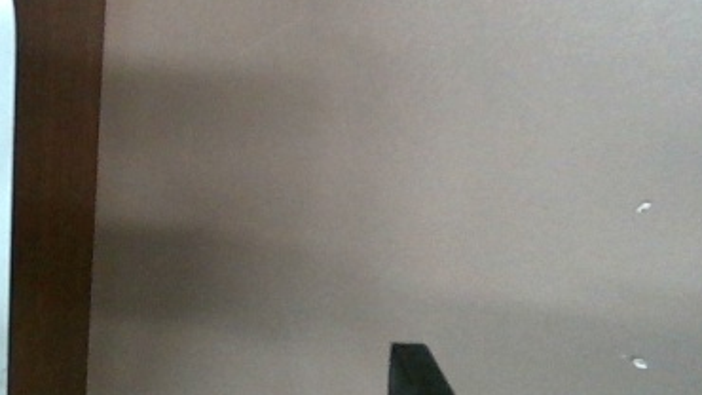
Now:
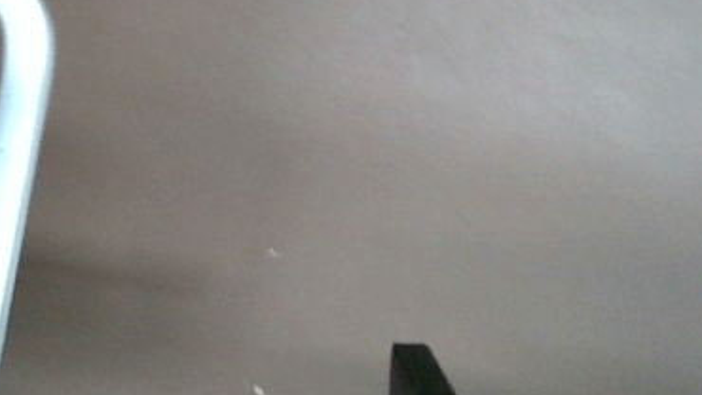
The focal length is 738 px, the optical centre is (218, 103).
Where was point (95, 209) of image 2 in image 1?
[407, 168]
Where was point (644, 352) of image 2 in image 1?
out of view
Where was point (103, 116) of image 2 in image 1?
[402, 67]
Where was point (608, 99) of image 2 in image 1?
out of view
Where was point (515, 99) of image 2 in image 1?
out of view
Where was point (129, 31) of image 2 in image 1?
out of view
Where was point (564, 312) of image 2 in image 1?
out of view
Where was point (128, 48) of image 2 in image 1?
out of view
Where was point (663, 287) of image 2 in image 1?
out of view
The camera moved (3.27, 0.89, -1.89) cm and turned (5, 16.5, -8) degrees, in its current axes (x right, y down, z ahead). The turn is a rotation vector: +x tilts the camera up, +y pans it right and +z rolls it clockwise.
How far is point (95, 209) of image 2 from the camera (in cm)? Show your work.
Match in image 1: (407, 168)
Lens distortion: small
Without the rotation = (407, 168) rotated by (-5, -16.5, 8) degrees = (177, 242)
Shift in x = 177 - 95 = 82 px
Pixels from centre = 177 - 218 = -41 px
Depth = (focal length * move right - pixels from centre * move ahead) / shift = (738 * 3.27 - (-41) * (-1.89)) / 82 = (2413.26 - 77.49) / 82 = 2335.77 / 82 = 28.5 cm
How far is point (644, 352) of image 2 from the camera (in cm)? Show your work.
Match in image 1: out of view, so can't triangulate
Depth by eye ≈ 28.7 cm
